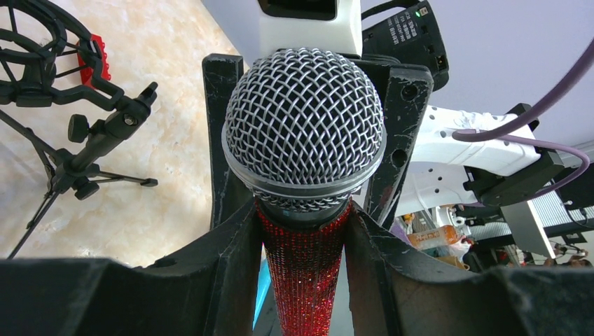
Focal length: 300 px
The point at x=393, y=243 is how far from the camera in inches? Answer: about 3.5 inches
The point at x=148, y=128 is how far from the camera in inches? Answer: about 17.5 inches
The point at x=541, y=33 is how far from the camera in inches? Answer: about 23.3 inches
